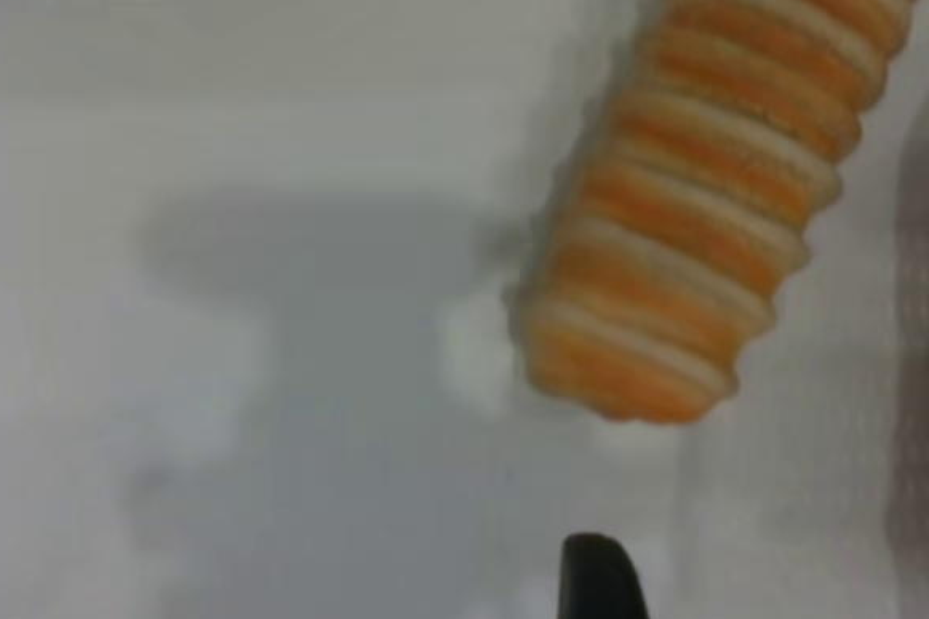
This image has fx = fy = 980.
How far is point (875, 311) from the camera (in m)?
0.256
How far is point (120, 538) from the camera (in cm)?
24.6
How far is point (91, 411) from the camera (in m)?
0.246
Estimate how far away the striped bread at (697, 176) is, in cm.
21.7
